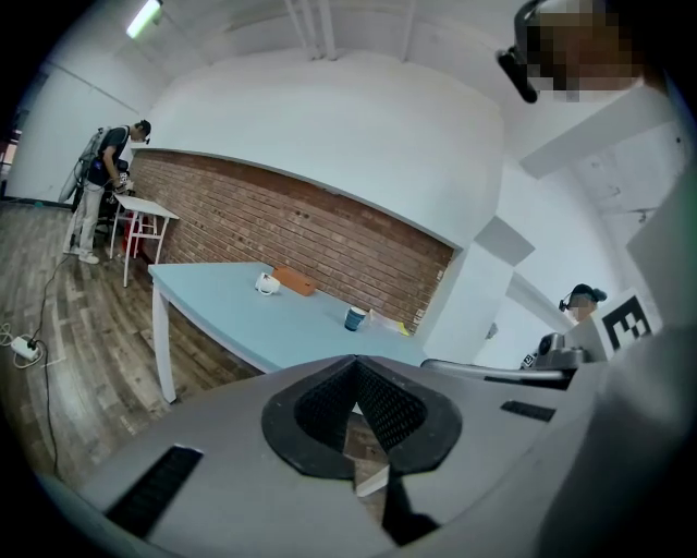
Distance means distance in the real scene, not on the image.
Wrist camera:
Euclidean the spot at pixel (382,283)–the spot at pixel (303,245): 609 millimeters
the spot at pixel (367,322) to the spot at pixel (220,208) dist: 1488 millimeters
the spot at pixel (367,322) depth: 907 millimeters
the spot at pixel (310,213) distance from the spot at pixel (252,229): 485 millimeters
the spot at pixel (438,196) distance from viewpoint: 905 millimeters
